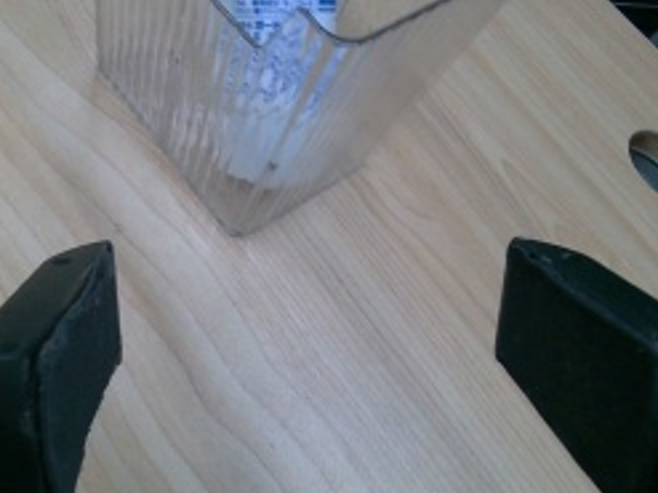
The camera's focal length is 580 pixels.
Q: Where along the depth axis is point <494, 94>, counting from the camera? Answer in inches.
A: approximately 12.3 in
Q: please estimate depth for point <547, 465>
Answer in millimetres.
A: approximately 224 mm
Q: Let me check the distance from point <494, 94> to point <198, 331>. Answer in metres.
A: approximately 0.206 m
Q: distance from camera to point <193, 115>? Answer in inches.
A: approximately 7.5 in
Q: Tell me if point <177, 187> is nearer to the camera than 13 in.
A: yes
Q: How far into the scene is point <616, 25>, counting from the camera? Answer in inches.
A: approximately 15.5 in
